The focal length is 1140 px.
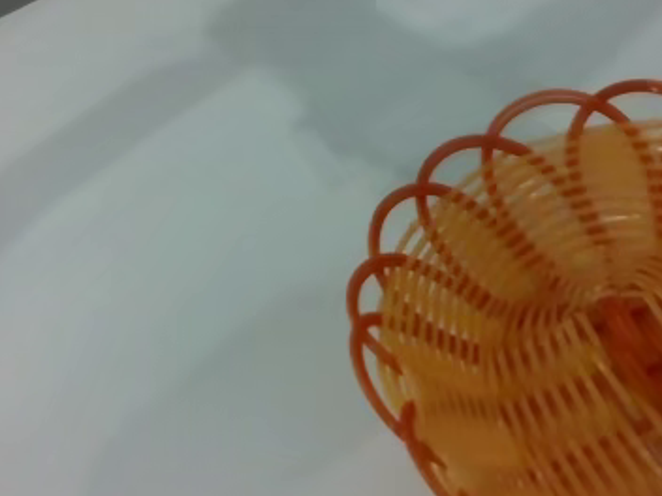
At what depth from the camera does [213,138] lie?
508 mm

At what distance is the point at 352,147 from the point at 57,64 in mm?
238

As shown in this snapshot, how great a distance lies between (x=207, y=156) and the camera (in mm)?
498

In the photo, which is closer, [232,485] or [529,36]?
[232,485]

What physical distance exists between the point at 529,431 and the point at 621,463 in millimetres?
24

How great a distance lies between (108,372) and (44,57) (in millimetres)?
299

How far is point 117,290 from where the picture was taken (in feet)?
1.438

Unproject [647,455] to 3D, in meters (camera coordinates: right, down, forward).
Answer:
(0.074, 0.049, 0.263)

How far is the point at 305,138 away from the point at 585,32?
12.4 cm

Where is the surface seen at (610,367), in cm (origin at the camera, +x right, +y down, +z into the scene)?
(7.1, 3.0, 28.5)

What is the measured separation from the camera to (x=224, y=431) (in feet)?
1.165

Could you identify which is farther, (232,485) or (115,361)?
(115,361)

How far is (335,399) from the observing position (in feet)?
1.148

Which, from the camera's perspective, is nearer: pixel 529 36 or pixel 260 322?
pixel 260 322

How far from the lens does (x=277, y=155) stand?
47.9cm

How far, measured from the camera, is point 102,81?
0.595m

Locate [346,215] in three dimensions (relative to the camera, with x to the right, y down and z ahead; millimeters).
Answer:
(6, -12, 426)

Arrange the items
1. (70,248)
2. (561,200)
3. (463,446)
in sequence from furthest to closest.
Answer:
(70,248), (561,200), (463,446)

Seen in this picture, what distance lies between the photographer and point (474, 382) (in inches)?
11.38

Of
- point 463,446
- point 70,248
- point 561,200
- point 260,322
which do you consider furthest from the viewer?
point 70,248

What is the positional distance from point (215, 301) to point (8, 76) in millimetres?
289

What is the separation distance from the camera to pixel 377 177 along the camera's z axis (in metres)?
0.439

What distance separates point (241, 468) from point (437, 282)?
0.086 metres
